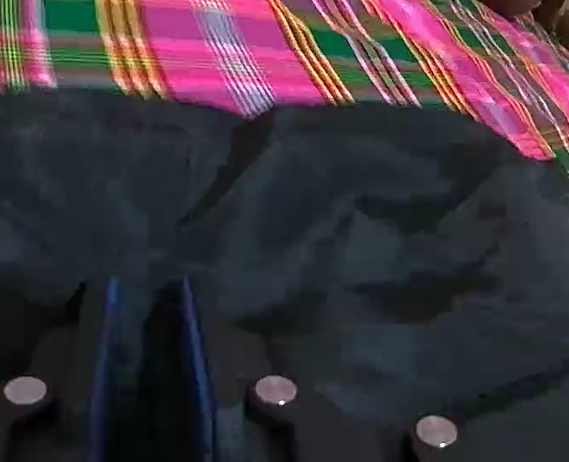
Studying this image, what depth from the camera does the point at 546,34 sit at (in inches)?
31.24

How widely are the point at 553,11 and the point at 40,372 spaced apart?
37.76 inches

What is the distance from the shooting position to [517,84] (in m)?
0.556

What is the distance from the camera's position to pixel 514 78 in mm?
564

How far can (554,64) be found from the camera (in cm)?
69.7

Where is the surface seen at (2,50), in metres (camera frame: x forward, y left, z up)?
(0.236, 0.145, 0.094)

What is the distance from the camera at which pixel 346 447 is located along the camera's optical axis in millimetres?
74

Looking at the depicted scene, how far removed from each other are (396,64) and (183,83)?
21.0 centimetres

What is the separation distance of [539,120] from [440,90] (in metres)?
0.170

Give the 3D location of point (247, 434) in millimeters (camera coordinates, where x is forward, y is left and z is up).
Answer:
(78, 4, -31)

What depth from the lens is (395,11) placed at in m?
0.502

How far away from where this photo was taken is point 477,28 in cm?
60.1

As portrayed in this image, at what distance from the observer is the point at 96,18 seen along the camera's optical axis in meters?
0.285

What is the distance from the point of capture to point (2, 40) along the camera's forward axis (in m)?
0.240

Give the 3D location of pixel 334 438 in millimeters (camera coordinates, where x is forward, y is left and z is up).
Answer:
(76, -9, -31)

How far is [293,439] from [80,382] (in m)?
0.034
